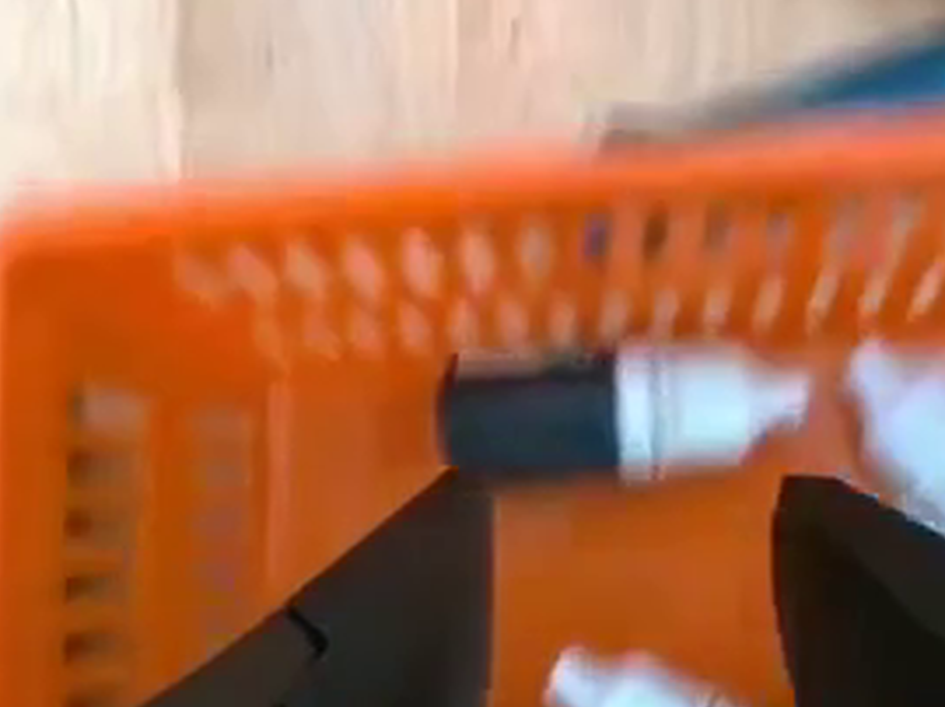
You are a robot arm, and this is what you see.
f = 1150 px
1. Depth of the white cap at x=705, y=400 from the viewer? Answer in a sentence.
The white cap at x=705, y=400 is at a depth of 15 centimeters.
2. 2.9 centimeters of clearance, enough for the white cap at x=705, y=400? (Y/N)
Y
